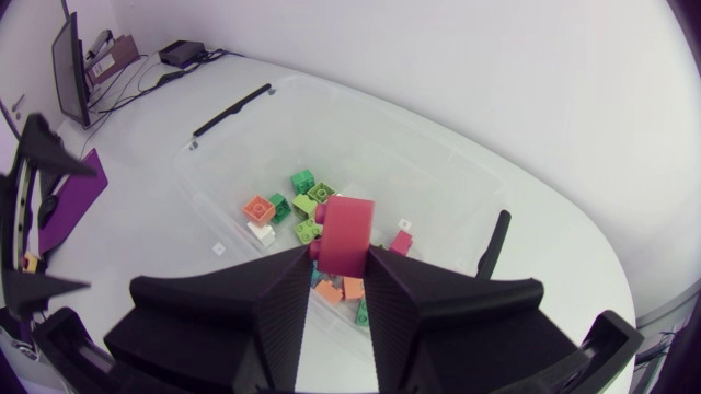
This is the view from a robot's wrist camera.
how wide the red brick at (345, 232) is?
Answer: 0.7 inches
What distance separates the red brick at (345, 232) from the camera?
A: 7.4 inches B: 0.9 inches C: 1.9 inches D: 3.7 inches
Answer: D
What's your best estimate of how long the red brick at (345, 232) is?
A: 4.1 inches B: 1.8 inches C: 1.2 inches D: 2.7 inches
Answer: C
